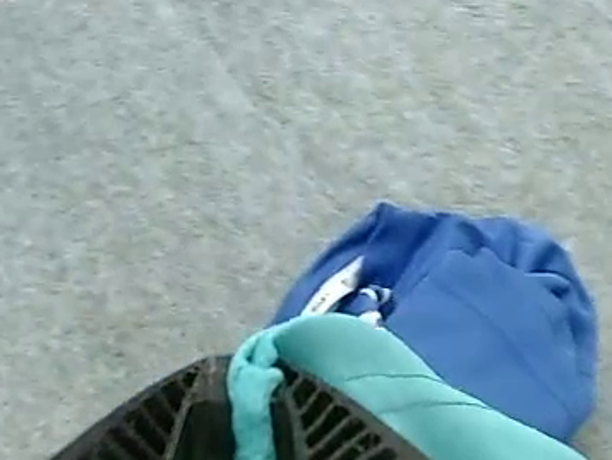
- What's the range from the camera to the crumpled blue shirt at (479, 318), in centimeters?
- That's 32.9 cm.
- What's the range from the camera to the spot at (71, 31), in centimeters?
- That's 44.2 cm.
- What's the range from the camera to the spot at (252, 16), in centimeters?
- That's 45.2 cm.
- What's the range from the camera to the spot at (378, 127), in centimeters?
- That's 42.7 cm.
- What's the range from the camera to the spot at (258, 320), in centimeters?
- That's 38.1 cm.
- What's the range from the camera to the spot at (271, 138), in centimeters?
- That's 42.1 cm.
